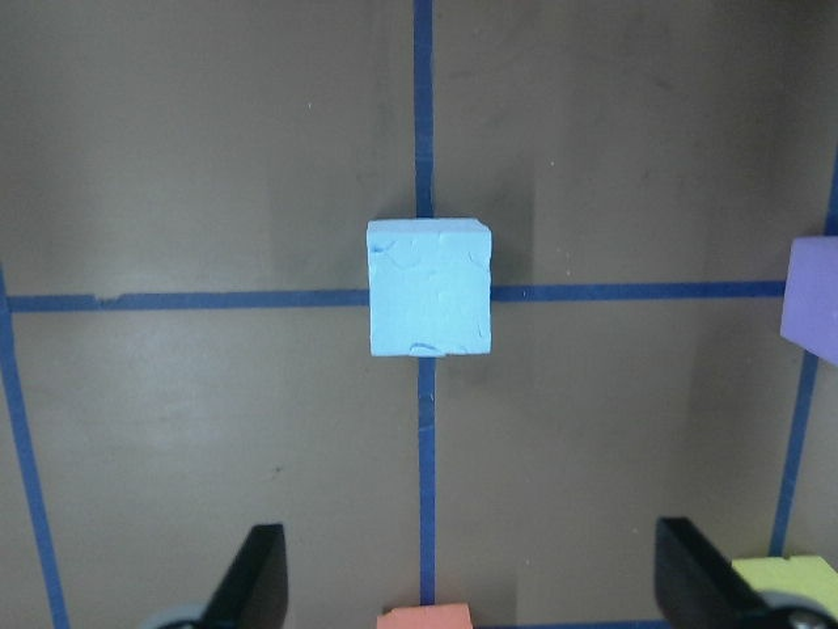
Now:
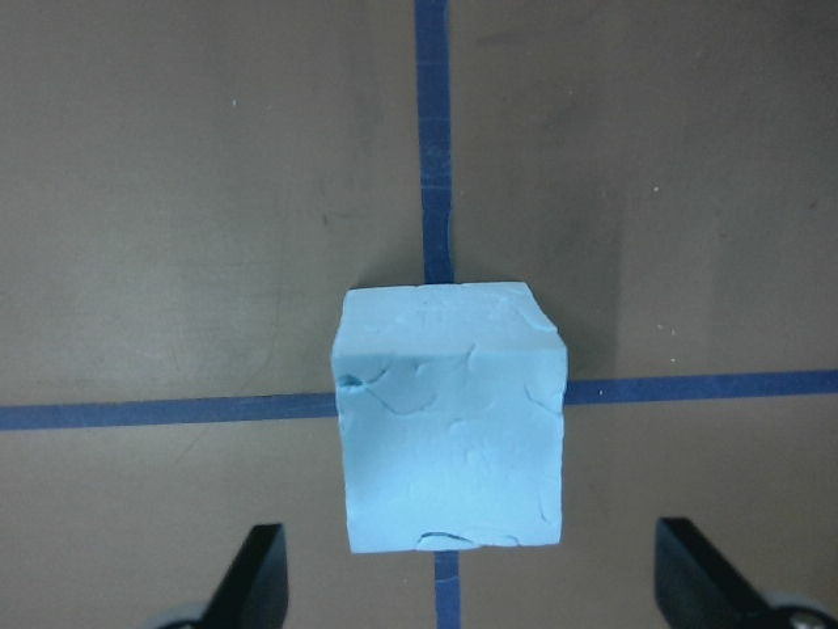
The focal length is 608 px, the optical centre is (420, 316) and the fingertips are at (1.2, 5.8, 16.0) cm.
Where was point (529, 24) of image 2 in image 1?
[478, 67]
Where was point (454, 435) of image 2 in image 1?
[431, 282]
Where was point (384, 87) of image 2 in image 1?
[395, 99]
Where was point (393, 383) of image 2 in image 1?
[399, 249]
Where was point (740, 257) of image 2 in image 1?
[604, 207]
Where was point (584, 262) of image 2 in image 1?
[511, 208]
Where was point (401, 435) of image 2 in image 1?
[402, 281]
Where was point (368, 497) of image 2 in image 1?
[383, 318]
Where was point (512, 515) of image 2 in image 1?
[463, 333]
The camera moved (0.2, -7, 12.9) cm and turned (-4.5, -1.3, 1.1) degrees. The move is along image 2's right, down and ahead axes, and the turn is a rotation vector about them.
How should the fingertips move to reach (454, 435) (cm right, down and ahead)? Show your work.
Same point in image 1: (431, 282)
Lens distortion: small
Without the rotation = (431, 282) rotated by (4.5, 1.3, -1.1) degrees = (444, 233)
Disparity in y = 233 − 435 = -202 px
Pixels from centre = 233 − 316 = -83 px
Depth = (focal length × move down − pixels from centre × move ahead) ÷ disparity = (608 × (-7) − (-83) × 12.9) ÷ (-202) = (-4256 − (-1070.7)) ÷ (-202) = -3185.3 ÷ (-202) = 15.8 cm
Right of the camera = (x − centre x) × depth ÷ focal length = (454 − 420) × 15.8 ÷ 608 = 0.9 cm
Down from the camera = (y − centre y) × depth ÷ focal length = (435 − 316) × 15.8 ÷ 608 = 3.1 cm
From the fingertips = (right, down, depth) − fingertips = (0.9, 3.1, 15.8) − (1.2, 5.8, 16.0) = (-0.3, -2.7, -0.2) cm
Between the fingers? no
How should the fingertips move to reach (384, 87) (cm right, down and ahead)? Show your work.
Same point in image 1: (395, 99)
Lens distortion: small
Without the rotation = (395, 99) rotated by (4.5, 1.3, -1.1) degrees = (403, 44)
Disparity in y = 44 − 87 = -43 px
Pixels from centre = 44 − 316 = -272 px
Depth = (focal length × move down − pixels from centre × move ahead) ÷ disparity = (608 × (-7) − (-272) × 12.9) ÷ (-43) = (-4256 − (-3508.8)) ÷ (-43) = -747.2 ÷ (-43) = 17.4 cm
Right of the camera = (x − centre x) × depth ÷ focal length = (384 − 420) × 17.4 ÷ 608 = -1.0 cm
Down from the camera = (y − centre y) × depth ÷ focal length = (87 − 316) × 17.4 ÷ 608 = -6.6 cm
From the fingertips = (right, down, depth) − fingertips = (-1.0, -6.6, 17.4) − (1.2, 5.8, 16.0) = (-2.2, -12.4, 1.4) cm
Between the fingers? no
